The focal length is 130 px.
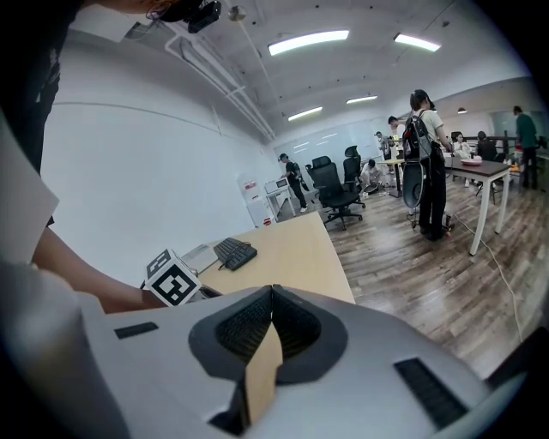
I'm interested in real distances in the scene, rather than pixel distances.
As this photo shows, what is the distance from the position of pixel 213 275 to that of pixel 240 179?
5.708ft

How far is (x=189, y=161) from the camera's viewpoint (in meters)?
1.12

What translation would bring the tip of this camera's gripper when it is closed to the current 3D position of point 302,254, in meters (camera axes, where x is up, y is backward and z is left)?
(-0.065, -0.353, -0.110)

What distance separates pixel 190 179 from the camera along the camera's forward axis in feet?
3.60

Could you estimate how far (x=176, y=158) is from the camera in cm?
96.9

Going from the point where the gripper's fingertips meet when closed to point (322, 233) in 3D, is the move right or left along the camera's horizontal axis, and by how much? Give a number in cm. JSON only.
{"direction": "right", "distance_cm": 21.6}

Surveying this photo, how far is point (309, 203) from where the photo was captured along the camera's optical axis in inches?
149.68

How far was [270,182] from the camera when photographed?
3169mm

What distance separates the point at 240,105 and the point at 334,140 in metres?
3.45

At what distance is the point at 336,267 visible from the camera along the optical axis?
13.13 inches

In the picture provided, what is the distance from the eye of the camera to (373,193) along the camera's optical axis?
266.7 centimetres

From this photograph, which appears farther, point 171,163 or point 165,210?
point 171,163

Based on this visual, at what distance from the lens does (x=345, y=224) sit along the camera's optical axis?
1994 millimetres

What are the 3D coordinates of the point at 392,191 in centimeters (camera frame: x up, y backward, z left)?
(67.4, -226.4, -263.7)

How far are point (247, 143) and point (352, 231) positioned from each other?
304.8 cm

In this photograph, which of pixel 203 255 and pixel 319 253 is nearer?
pixel 319 253

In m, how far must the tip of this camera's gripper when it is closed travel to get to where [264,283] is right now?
0.31

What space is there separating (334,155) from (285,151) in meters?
1.81

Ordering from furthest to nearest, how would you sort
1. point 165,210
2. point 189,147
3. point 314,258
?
point 189,147 > point 165,210 > point 314,258

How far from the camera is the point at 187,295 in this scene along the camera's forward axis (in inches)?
6.53

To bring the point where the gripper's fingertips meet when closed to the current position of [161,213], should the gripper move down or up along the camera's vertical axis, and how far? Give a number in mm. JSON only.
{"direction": "up", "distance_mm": 111}

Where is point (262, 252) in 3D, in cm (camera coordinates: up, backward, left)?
(-14.0, -58.2, 5.5)

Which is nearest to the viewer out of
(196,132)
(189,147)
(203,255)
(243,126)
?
(203,255)

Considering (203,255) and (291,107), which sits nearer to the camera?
(203,255)

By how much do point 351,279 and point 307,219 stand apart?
2.690 feet

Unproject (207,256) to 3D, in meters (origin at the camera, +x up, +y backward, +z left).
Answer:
(-0.183, -0.622, 0.349)

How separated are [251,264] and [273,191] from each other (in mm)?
2817
